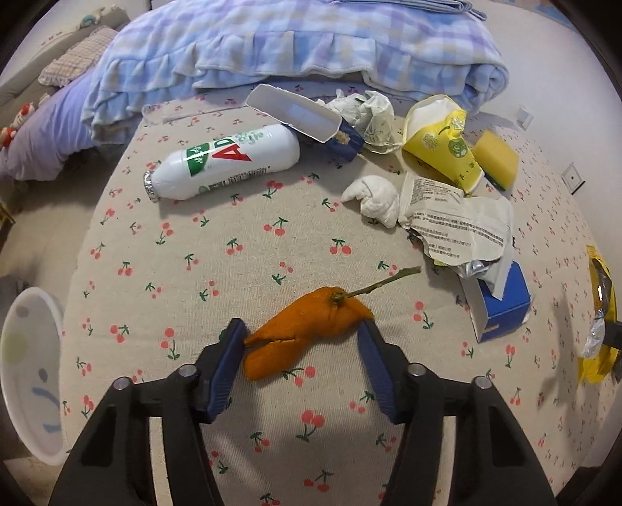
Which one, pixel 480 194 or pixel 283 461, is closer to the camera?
pixel 283 461

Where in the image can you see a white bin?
(27, 350)

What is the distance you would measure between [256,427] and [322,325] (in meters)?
0.07

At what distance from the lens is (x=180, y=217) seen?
0.522 feet

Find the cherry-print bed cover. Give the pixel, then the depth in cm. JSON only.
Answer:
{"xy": [233, 273], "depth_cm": 14.2}

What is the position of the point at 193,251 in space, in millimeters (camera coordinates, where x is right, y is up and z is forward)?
(-73, 8, 147)

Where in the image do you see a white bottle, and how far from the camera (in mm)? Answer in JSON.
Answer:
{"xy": [226, 164], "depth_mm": 147}

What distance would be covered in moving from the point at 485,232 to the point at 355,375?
4.68 inches

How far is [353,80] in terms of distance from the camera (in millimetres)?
239

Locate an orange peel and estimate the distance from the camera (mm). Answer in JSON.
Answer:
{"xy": [311, 323], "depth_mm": 115}

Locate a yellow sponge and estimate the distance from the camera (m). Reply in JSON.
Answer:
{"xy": [498, 160], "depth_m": 0.178}

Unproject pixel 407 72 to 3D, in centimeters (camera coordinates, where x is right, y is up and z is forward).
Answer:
(12.4, 22.9, 19.9)

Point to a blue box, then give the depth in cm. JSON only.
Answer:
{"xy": [502, 308], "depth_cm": 11.4}

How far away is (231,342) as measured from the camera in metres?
0.09

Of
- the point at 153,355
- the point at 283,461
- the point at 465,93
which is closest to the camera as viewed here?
the point at 283,461

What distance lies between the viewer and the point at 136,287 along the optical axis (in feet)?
0.43

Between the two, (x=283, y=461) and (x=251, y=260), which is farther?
(x=251, y=260)

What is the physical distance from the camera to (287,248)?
5.96 inches

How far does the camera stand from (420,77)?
205 mm

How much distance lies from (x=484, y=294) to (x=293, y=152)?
16.3 centimetres

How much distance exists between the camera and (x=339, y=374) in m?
0.12

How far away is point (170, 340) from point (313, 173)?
0.16 m

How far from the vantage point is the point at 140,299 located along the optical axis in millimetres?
129
